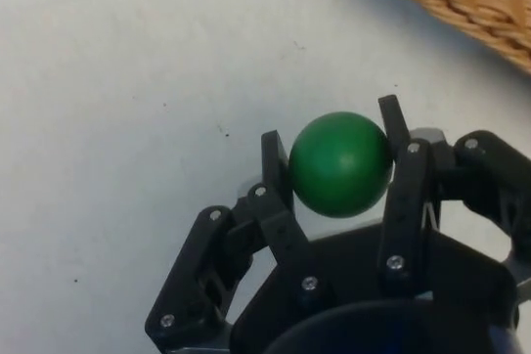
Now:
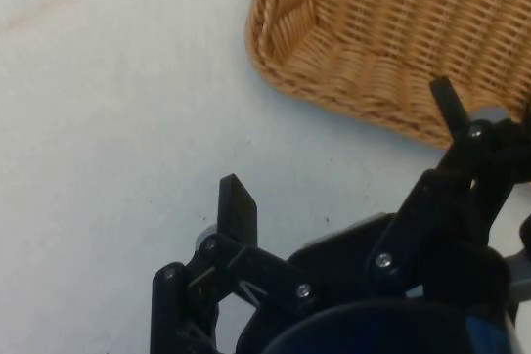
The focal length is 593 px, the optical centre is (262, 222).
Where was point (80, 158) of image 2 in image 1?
[83, 34]
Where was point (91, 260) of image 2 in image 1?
[75, 166]
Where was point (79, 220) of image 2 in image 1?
[68, 114]
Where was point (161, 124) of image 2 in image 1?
[198, 6]
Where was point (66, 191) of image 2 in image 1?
[58, 74]
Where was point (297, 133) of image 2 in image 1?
[364, 45]
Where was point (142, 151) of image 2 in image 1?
[166, 37]
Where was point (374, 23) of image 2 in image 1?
out of view
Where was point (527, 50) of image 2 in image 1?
out of view
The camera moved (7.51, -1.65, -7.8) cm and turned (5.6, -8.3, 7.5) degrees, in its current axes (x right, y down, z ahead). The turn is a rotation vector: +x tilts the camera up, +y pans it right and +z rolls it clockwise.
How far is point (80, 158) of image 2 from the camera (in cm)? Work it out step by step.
Match in image 1: (83, 34)
Lens distortion: small
With the camera's turn undone = (83, 34) rotated by (-5.6, 8.3, -7.5) degrees = (159, 119)
Disparity in x = 159 - 80 = 79 px
Pixels from centre = 159 - 262 = -103 px
Depth = (focal length * move right - pixels from centre * move ahead) / disparity = (593 * 7.51 - (-103) * (-7.8)) / 79 = (4453.43 - 803.4) / 79 = 3650.03 / 79 = 46.2 cm
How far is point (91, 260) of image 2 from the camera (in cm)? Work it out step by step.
Match in image 1: (75, 166)
Lens distortion: small
With the camera's turn undone = (75, 166) rotated by (-5.6, 8.3, -7.5) degrees = (164, 243)
Disparity in x = 164 - 91 = 73 px
Pixels from centre = 164 - 262 = -98 px
Depth = (focal length * move right - pixels from centre * move ahead) / disparity = (593 * 7.51 - (-98) * (-7.8)) / 73 = (4453.43 - 764.4) / 73 = 3689.03 / 73 = 50.5 cm
